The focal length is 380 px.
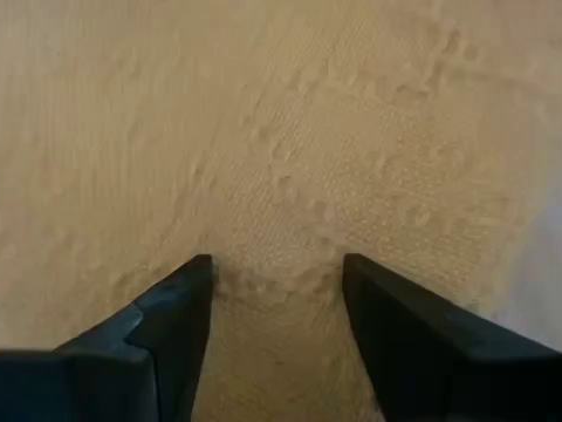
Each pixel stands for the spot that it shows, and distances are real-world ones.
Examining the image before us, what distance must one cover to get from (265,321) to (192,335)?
32mm

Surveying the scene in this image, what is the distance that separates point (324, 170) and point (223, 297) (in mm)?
48

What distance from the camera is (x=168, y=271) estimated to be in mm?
107

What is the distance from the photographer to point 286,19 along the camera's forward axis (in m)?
0.125

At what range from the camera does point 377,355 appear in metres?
0.088

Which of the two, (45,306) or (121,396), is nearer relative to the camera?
(121,396)

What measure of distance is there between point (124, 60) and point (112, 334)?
0.318 feet

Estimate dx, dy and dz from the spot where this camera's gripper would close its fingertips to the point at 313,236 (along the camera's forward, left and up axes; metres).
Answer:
(0.002, -0.009, 0.012)

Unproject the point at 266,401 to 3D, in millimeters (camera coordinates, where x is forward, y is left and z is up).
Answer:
(100, 4, -50)

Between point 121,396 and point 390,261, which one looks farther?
point 390,261

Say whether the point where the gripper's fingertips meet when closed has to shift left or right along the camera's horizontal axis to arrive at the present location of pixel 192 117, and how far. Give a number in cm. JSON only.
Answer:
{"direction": "left", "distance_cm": 2.8}

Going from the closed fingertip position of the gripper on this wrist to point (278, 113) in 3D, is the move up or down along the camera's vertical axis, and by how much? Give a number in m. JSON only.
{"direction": "up", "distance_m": 0.049}

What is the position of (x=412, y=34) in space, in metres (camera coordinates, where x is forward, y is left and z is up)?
(0.129, -0.043, 0.058)

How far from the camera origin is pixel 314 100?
0.394ft

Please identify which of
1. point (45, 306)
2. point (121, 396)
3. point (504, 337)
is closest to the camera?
point (121, 396)

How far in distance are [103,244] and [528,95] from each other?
0.141 meters

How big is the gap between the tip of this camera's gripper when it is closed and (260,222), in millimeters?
17

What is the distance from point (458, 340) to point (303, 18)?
106 mm

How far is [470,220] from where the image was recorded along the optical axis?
11.9 cm

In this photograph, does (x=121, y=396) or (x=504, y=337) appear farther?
(x=504, y=337)

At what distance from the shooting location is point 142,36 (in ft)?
0.406

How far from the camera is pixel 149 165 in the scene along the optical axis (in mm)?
113

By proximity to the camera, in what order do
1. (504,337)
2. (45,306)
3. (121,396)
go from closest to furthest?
1. (121,396)
2. (504,337)
3. (45,306)

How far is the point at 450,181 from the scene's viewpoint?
11.9cm

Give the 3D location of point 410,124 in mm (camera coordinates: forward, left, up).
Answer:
(121, -40, 27)

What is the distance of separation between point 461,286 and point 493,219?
2.3cm

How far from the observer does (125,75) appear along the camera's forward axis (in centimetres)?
12.0
